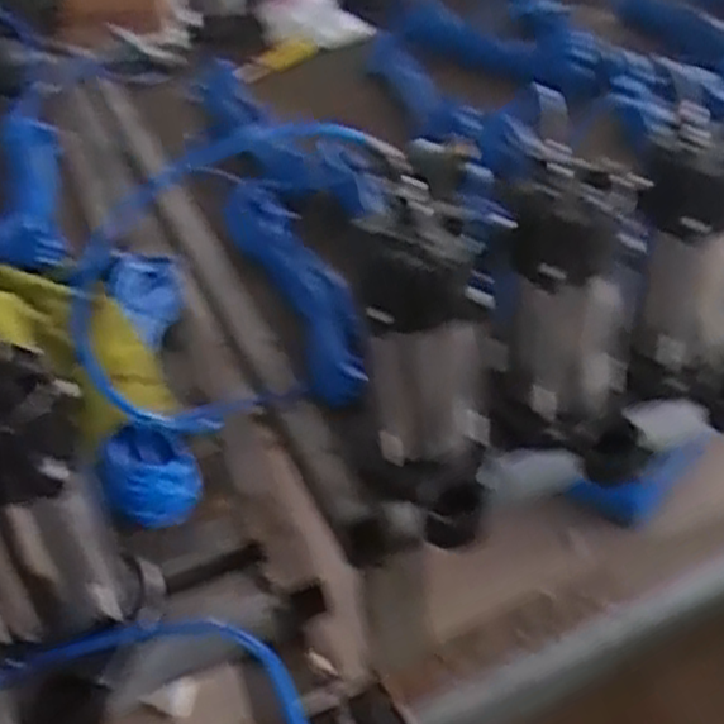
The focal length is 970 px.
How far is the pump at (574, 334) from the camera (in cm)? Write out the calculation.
Edge pixels: (582, 159), (586, 477)
Physical size ~ 26.2 cm
Size in pixels = sqrt((586 - 582)**2 + (477 - 159)**2) = 318 px
Depth = focal length * physical size / size in pixels = 970 * 26.2 / 318 = 79.9 cm
